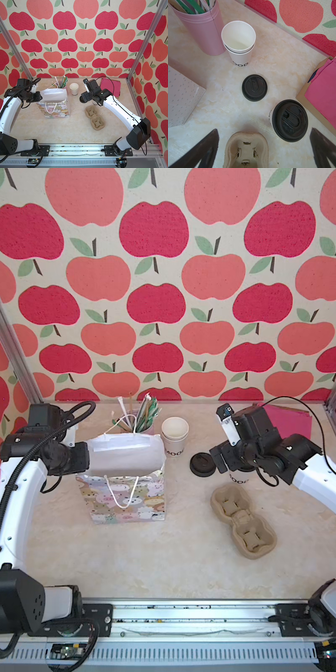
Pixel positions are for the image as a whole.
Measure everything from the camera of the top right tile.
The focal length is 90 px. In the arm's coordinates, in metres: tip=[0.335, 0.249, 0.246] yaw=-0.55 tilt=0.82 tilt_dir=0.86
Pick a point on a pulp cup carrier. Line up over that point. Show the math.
Pulp cup carrier: pixel (246, 148)
Spot straight below the gripper: (251, 120)
Offset right in the image ~ -0.014 m
Offset up in the image ~ -0.066 m
Image right, in the arm's axes = (cos(yaw), sin(yaw)) = (cos(-0.55), sin(-0.55)) = (0.853, -0.523)
Image up, in the arm's axes = (-sin(yaw), cos(yaw)) = (0.523, 0.853)
Move = offset right * image right + offset up * image up = -0.014 * (0.853, -0.523) + (-0.066) * (0.523, 0.853) = (-0.046, -0.049) m
Goal = tip + move = (0.335, 0.249) + (-0.046, -0.049) = (0.289, 0.200) m
Length of the move = sqrt((-0.046)**2 + (-0.049)**2) = 0.067 m
Lined up before moving (within 0.02 m)? 0.067 >= 0.02, so no
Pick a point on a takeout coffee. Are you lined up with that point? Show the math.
Takeout coffee: pixel (289, 120)
Spot straight below the gripper: (251, 120)
Offset right in the image ~ 0.079 m
Offset up in the image ~ 0.005 m
Image right, in the arm's axes = (cos(yaw), sin(yaw)) = (cos(-0.55), sin(-0.55)) = (0.853, -0.523)
Image up, in the arm's axes = (-sin(yaw), cos(yaw)) = (0.523, 0.853)
Move = offset right * image right + offset up * image up = 0.079 * (0.853, -0.523) + 0.005 * (0.523, 0.853) = (0.070, -0.037) m
Goal = tip + move = (0.335, 0.249) + (0.070, -0.037) = (0.405, 0.212) m
Length of the move = sqrt(0.070**2 + (-0.037)**2) = 0.079 m
Lined up (within 0.02 m)? 0.079 >= 0.02, so no
